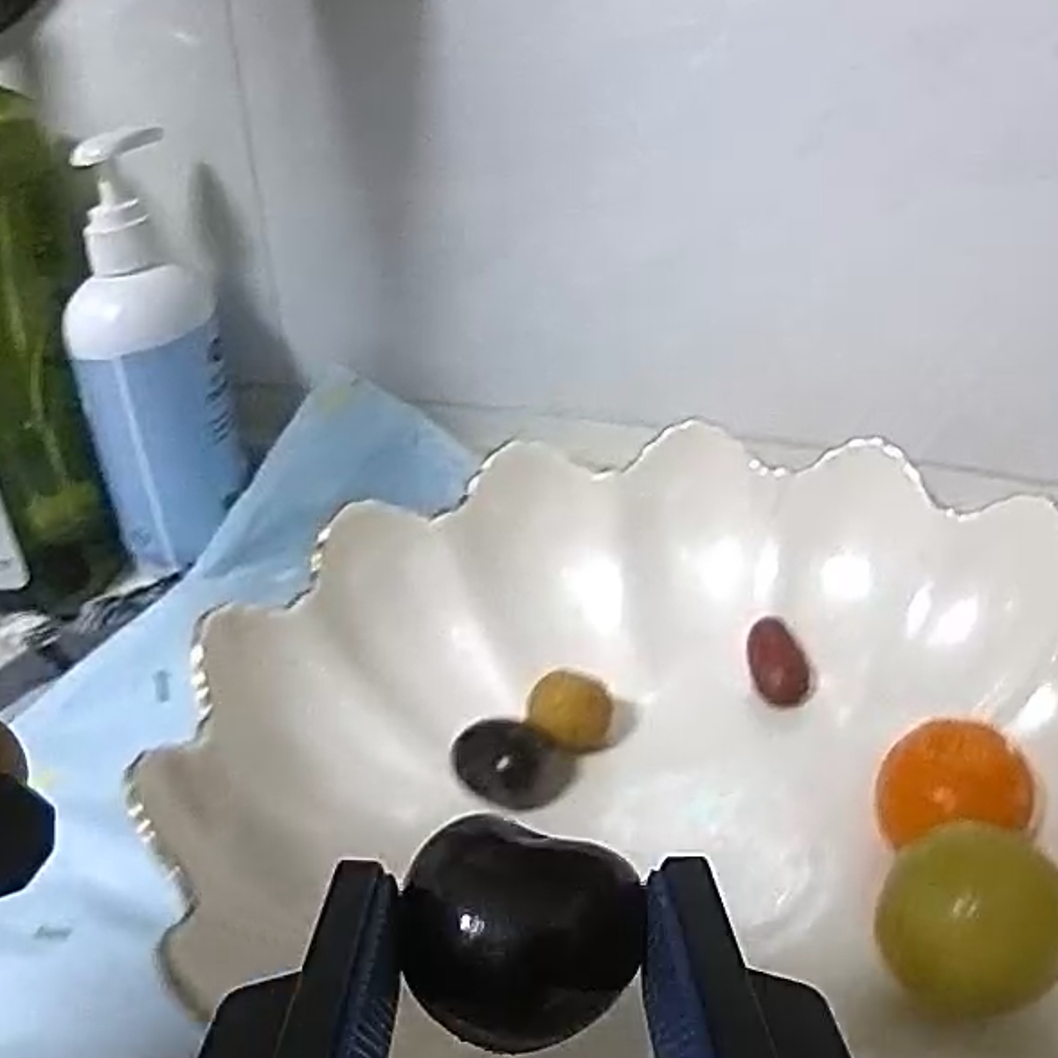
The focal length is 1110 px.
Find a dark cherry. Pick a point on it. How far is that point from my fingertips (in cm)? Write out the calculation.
Where the fingertips would meet: at (528, 895), depth ≈ 12.9 cm
Dark cherry: at (519, 931), depth ≈ 11.1 cm
Forward = object depth - fingertip depth = 11.1 - 12.9 = -1.8 cm
Right of the fingertips ≈ -0.1 cm
Down from the fingertips ≈ -0.1 cm
Total distance = sqrt(forward^2 + right^2 + down^2) = sqrt((-1.8)^2 + (-0.1)^2 + (-0.1)^2) = 1.8 cm
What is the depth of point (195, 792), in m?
0.266
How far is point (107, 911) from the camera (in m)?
0.299
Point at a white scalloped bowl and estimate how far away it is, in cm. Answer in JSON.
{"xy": [639, 574], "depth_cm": 37.5}
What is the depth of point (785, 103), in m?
0.317
